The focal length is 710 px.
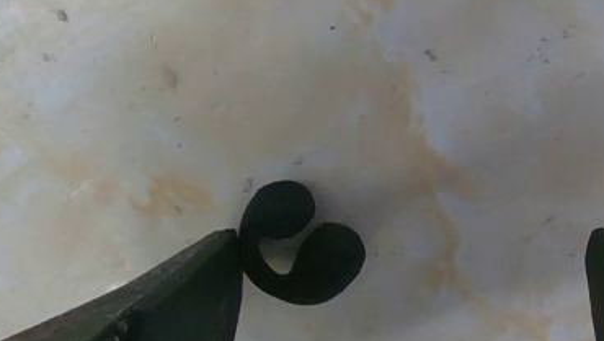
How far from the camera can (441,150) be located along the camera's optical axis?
0.15 m

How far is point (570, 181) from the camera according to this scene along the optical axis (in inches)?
6.09

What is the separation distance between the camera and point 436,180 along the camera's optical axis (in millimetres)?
154

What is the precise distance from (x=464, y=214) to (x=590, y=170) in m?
0.03

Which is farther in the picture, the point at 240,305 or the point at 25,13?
the point at 240,305

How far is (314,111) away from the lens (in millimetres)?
148

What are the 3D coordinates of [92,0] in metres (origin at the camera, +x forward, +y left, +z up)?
(0.141, 0.039, 0.032)

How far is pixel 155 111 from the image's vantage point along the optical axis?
14.8 centimetres

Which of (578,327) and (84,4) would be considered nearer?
(84,4)

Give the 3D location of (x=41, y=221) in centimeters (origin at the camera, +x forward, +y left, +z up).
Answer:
(15.5, 5.2, -1.0)

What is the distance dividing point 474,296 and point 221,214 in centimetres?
6.1

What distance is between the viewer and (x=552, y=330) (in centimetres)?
16.7

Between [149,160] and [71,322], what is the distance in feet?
0.18

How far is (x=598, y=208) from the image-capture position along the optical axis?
0.16 metres

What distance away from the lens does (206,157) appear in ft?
0.50

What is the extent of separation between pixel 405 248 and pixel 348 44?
0.05m

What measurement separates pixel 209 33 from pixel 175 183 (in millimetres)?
32

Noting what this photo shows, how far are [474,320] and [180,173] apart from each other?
76mm

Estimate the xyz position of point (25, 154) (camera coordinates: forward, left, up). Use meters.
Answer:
(0.150, 0.053, 0.003)

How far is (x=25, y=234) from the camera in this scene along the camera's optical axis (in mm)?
156
